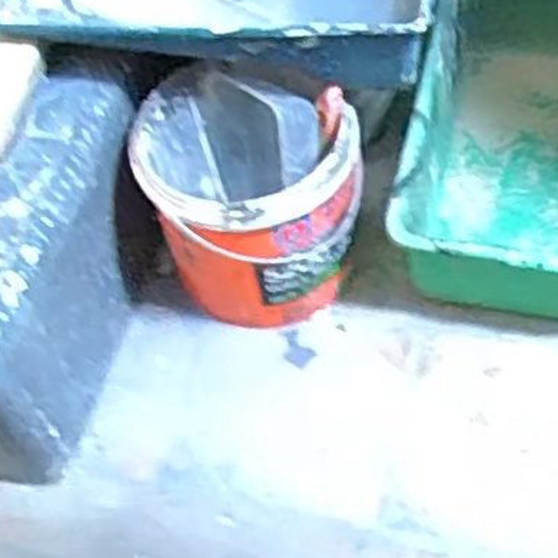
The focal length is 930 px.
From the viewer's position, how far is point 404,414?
2.691 ft

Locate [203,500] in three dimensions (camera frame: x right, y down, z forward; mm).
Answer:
(-62, 185, 792)

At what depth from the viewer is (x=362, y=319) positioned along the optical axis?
34.35 inches

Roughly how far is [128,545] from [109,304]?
21.4cm

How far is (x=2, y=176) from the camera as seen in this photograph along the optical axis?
0.75 m

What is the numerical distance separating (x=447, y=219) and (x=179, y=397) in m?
0.30

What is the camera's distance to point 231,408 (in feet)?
2.75

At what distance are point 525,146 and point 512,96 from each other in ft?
0.23

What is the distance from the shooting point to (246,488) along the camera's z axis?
797 mm

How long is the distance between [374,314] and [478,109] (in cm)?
27.2

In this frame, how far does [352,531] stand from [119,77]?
428 millimetres

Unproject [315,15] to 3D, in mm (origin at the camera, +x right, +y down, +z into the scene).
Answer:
(30, -218, 763)

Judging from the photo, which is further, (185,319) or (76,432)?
(185,319)

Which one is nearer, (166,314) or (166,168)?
(166,168)

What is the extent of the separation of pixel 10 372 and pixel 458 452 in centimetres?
37.1

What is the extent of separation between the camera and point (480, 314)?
0.86 metres

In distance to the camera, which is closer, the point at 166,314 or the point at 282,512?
the point at 282,512

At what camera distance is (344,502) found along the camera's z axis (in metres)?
0.78

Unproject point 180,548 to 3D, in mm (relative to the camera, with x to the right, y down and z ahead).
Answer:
(-79, 219, 769)

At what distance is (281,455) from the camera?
81.2cm

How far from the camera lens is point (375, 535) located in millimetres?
763
